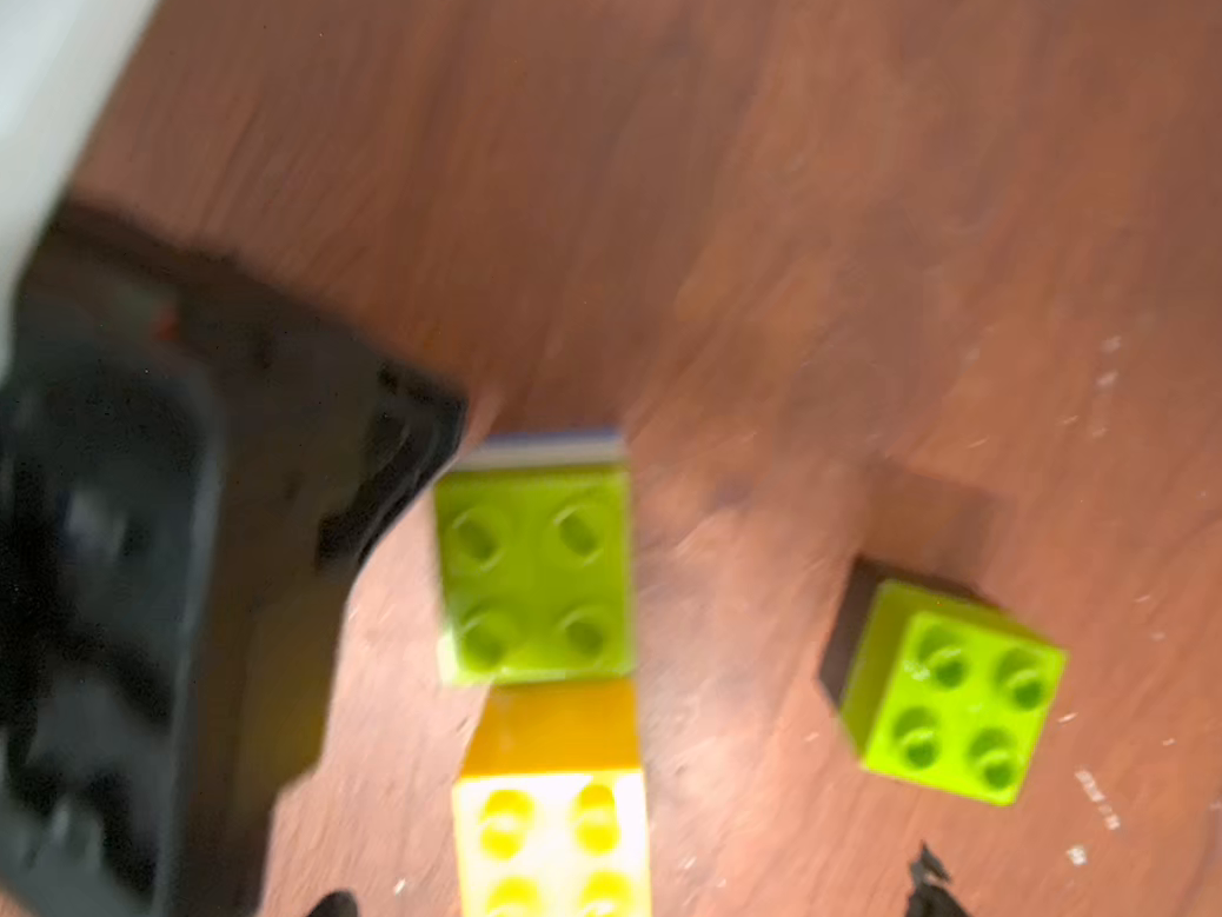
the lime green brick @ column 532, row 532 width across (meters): 0.031
